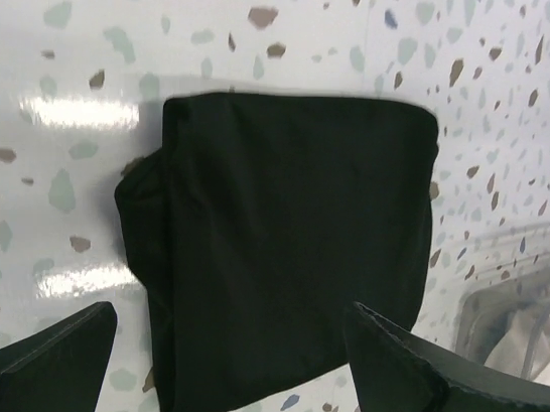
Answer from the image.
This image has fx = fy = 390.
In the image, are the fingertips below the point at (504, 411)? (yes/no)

No

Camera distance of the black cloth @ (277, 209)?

9.3 inches

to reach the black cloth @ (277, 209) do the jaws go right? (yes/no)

Yes

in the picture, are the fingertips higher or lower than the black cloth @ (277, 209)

Lower

